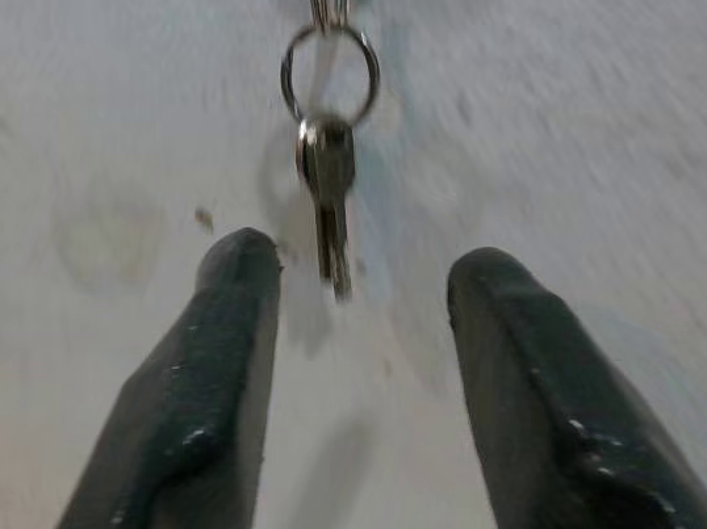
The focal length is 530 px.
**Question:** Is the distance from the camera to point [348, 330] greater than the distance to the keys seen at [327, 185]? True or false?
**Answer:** True

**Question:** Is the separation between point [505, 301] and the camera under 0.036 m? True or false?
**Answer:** False

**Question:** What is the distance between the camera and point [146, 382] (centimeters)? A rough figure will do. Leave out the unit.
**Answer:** 6

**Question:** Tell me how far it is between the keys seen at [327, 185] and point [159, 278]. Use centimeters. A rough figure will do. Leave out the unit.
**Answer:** 9

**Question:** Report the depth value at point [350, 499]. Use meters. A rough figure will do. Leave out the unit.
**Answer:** 0.18

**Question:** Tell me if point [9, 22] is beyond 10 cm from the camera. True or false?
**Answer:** True

